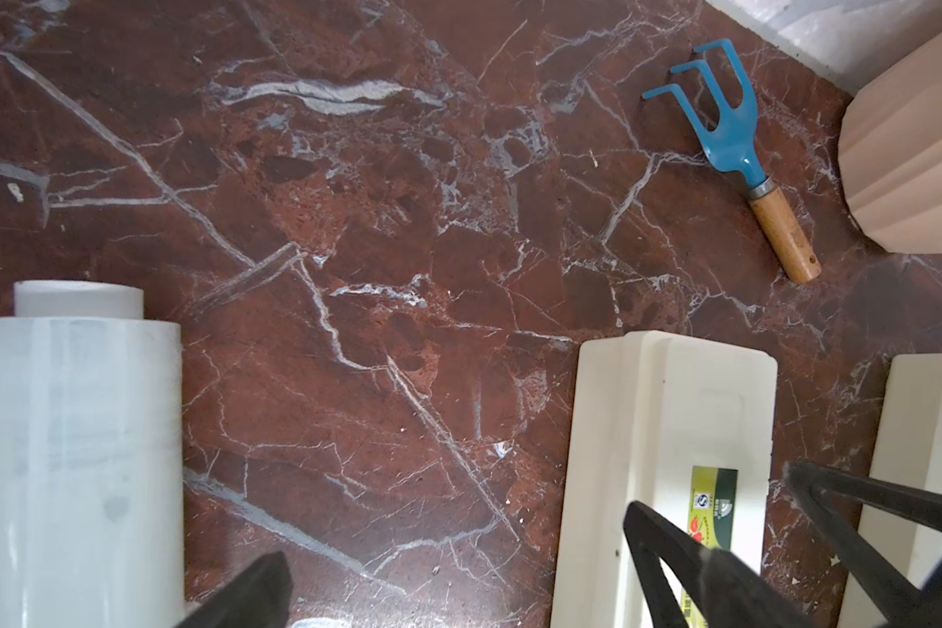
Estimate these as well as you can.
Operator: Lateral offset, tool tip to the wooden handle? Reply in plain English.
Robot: I'd say 221mm right.
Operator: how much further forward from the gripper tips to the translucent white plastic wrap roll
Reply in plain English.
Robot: It's 56mm.
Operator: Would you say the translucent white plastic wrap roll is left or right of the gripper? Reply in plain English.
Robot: Pretty sure it's left.
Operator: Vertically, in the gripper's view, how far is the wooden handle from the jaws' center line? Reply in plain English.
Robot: Looks like 23mm up.
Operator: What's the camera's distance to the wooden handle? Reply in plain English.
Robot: Its depth is about 327mm.
